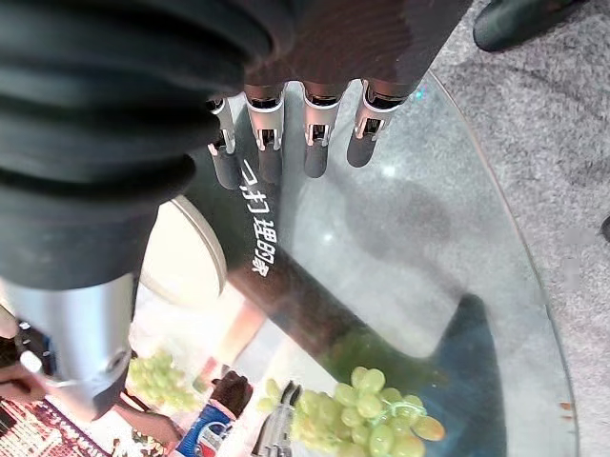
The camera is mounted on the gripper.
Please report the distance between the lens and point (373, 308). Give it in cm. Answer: I'd estimate 30.7 cm.
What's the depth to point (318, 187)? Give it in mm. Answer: About 256 mm from the camera.
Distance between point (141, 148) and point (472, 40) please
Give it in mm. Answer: Just about 598 mm.
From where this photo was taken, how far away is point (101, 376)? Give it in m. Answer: 0.069 m.
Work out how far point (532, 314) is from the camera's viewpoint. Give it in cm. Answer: 23.1 cm, roughly.
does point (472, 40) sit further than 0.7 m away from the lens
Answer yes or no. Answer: No
